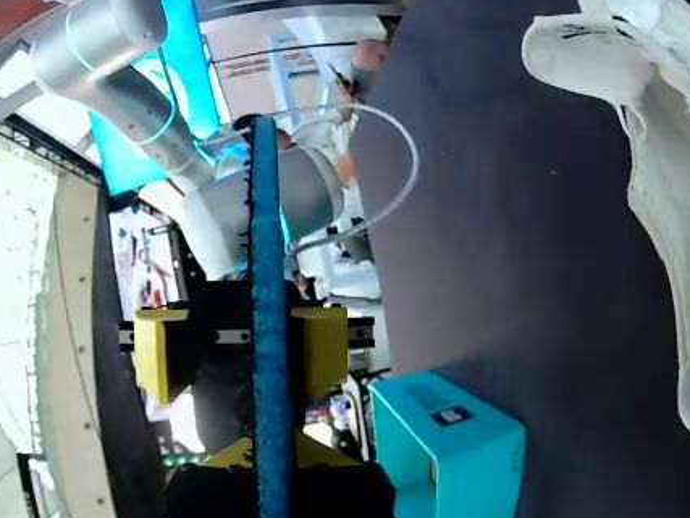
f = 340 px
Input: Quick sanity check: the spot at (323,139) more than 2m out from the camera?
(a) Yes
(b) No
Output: (b) No
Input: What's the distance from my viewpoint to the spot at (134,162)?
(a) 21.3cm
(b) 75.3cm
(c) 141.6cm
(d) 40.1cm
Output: (c) 141.6cm
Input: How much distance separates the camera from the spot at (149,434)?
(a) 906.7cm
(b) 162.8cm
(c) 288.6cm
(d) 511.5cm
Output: (d) 511.5cm
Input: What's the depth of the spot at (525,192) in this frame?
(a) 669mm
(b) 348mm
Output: (b) 348mm
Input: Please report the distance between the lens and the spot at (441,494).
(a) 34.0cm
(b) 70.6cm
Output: (a) 34.0cm
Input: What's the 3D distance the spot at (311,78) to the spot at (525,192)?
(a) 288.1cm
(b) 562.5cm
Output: (a) 288.1cm
